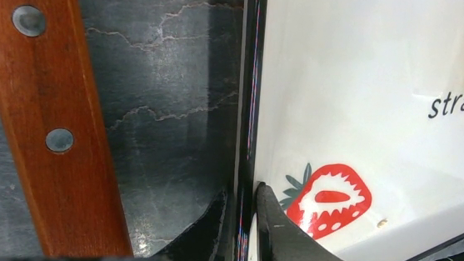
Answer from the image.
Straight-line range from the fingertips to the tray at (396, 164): 10 cm.
